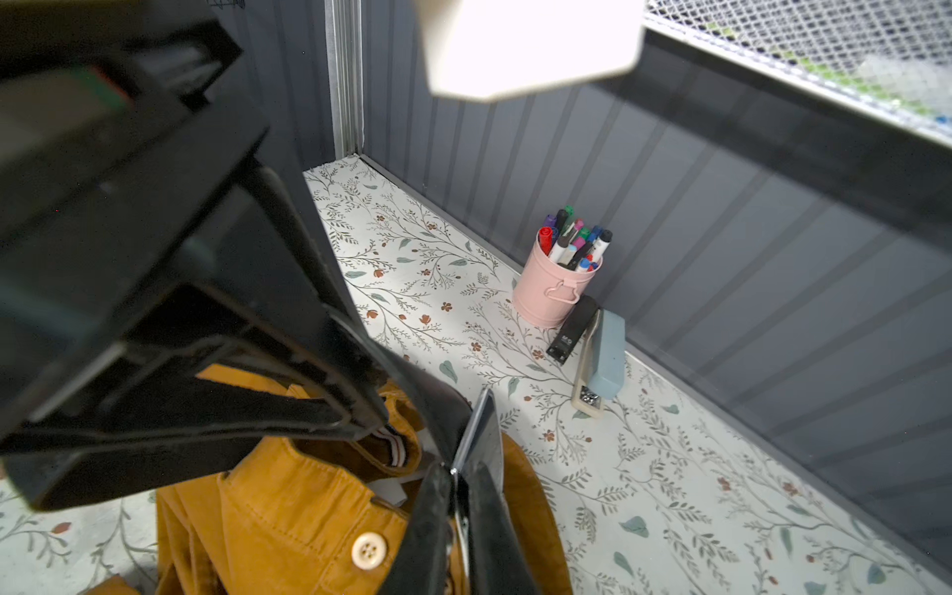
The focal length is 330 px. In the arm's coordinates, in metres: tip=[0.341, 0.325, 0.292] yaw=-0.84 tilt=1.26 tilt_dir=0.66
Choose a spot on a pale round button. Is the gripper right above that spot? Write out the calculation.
Pale round button: at (375, 552)
Going straight down, the gripper lands at: (396, 593)
Offset right in the picture: about -0.022 m
Offset up in the picture: about -0.003 m
Picture right, in the arm's axes = (cos(yaw), sin(yaw)) = (cos(-0.84), sin(-0.84)) = (0.667, -0.745)
Picture up, in the arm's axes = (-sin(yaw), cos(yaw)) = (0.745, 0.667)
Move = offset right * picture right + offset up * picture up = -0.022 * (0.667, -0.745) + (-0.003) * (0.745, 0.667) = (-0.017, 0.014) m
New position = tip + move = (0.341, 0.325) + (-0.017, 0.014) = (0.324, 0.339) m
Length of the move = sqrt((-0.017)^2 + 0.014^2) = 0.022 m
Lined up (within 0.02 m)? 0.022 >= 0.02, so no
